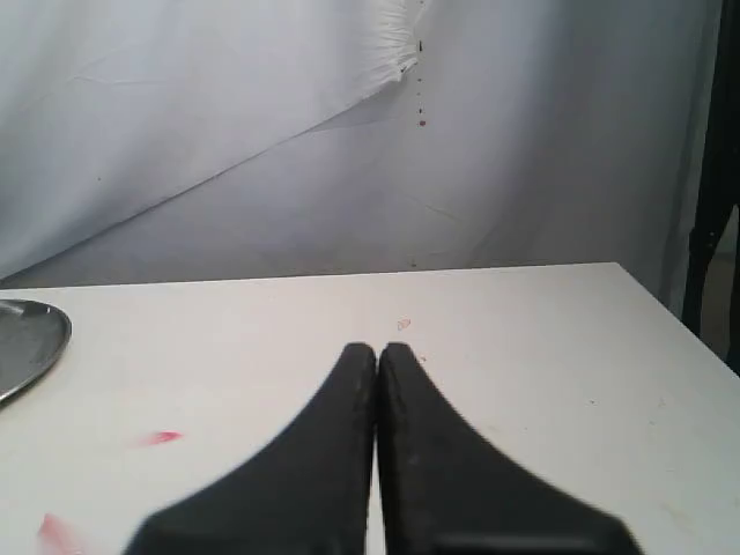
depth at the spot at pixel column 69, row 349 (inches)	22.9
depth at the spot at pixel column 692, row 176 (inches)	33.3
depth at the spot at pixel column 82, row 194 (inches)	33.6
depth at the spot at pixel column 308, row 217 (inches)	34.5
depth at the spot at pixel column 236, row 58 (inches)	30.4
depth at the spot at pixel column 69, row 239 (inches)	35.0
